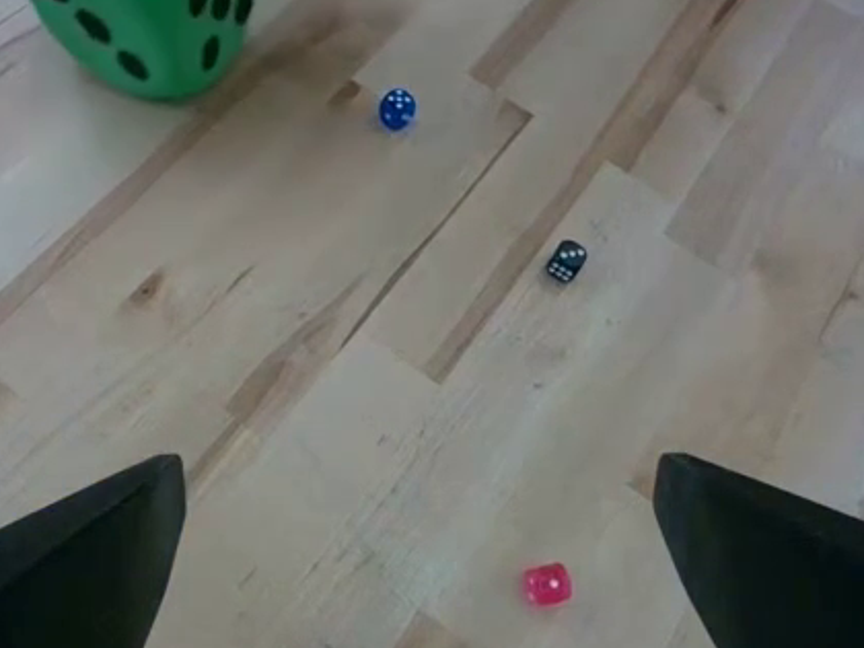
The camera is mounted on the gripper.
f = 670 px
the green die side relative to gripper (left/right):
left
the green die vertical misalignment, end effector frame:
up: 9.0cm
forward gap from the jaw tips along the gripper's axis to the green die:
21.7cm
